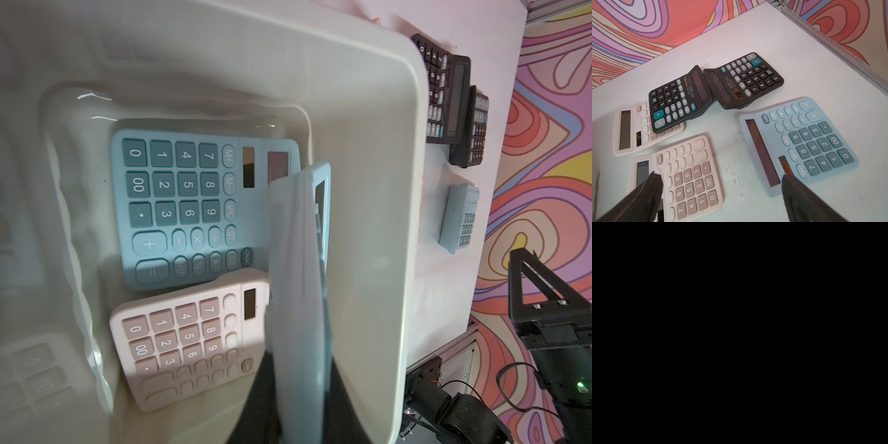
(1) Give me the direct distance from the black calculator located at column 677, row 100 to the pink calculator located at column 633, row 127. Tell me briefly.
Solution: I'd say 12.3 centimeters.
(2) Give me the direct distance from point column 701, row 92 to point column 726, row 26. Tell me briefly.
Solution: I'd say 27.6 centimeters.
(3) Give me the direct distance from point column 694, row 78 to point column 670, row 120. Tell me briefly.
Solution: I'd say 11.2 centimeters.
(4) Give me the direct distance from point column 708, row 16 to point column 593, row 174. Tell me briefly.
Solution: I'd say 53.5 centimeters.
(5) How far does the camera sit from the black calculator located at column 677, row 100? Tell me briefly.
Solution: It's roughly 27.5 centimeters from the lens.
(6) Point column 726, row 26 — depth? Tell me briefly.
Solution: Roughly 42.3 centimeters from the viewpoint.
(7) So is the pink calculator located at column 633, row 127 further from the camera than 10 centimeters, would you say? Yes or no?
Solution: Yes.
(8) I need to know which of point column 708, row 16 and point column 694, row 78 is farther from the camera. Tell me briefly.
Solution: The farther one is point column 708, row 16.
